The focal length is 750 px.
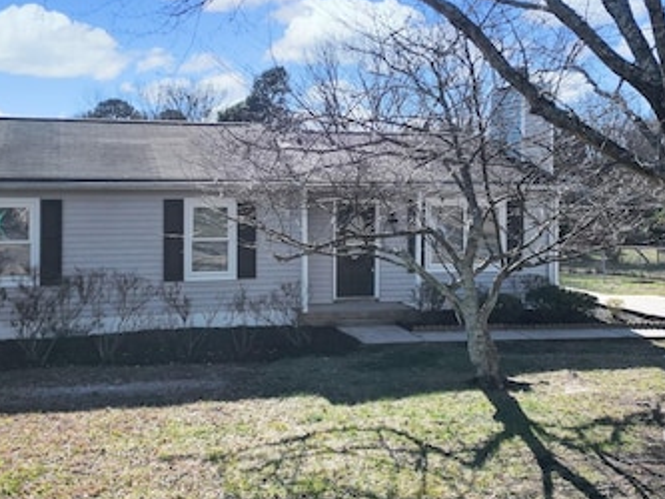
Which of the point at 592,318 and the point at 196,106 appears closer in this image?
the point at 592,318

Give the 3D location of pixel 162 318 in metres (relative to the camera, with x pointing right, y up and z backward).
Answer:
(-2.73, -1.09, -12.17)

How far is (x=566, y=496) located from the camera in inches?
205

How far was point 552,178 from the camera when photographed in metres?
7.71

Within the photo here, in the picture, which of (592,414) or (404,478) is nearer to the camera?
(404,478)

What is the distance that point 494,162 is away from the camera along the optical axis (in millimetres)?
7428

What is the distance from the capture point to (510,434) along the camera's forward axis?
6.60 metres

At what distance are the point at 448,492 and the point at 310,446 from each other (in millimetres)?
1370

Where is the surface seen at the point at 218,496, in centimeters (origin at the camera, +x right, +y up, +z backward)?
(-75, -161, -509)

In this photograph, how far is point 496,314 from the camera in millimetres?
13114

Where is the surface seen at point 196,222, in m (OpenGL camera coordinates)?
(-2.28, 0.46, -12.57)

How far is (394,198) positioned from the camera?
918 centimetres

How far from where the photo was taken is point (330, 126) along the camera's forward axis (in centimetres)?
741

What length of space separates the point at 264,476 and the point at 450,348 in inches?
229

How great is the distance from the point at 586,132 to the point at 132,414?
4729mm

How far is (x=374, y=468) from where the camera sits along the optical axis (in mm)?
5738

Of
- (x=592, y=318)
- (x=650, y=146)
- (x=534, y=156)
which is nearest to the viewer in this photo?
(x=650, y=146)

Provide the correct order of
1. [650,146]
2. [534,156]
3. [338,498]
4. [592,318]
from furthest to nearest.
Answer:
[592,318] > [534,156] > [650,146] > [338,498]

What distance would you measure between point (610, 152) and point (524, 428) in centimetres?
259

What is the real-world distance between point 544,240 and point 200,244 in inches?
223

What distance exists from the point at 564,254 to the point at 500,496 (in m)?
3.91

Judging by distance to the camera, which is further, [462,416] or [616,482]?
[462,416]

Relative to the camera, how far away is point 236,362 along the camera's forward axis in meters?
9.93
